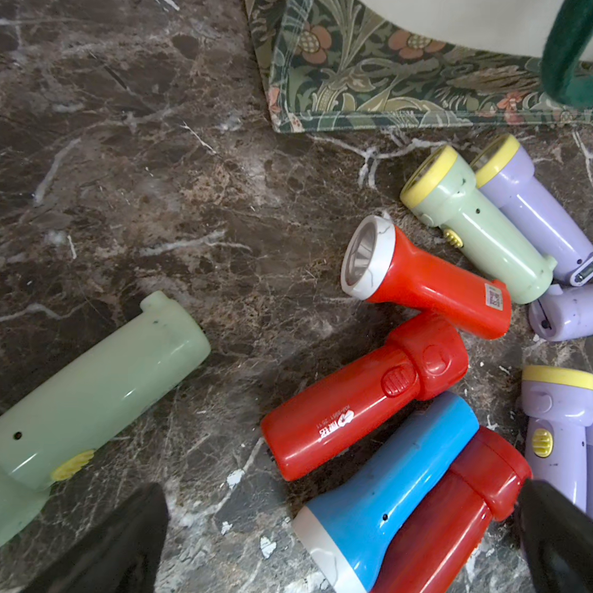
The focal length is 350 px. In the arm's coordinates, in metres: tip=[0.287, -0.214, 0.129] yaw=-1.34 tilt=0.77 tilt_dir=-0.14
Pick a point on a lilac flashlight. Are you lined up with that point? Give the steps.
Lilac flashlight: pixel (506, 182)
Spot straight below the gripper: (284, 453)
Offset right in the picture ≈ 0.151 m
Offset up in the picture ≈ 0.163 m
Picture right, in the arm's axes = (cos(yaw), sin(yaw)) = (cos(-1.34), sin(-1.34)) = (0.229, -0.973)
Picture up, in the arm's axes = (-sin(yaw), cos(yaw)) = (0.973, 0.229)
Move = offset right × picture right + offset up × picture up = 0.151 × (0.229, -0.973) + 0.163 × (0.973, 0.229) = (0.193, -0.110) m
Goal = tip + move = (0.287, -0.214) + (0.193, -0.110) = (0.480, -0.324) m
Length of the move = √(0.193² + (-0.110)²) = 0.222 m
Lined up (within 0.02 m)? 0.222 ≥ 0.02, so no
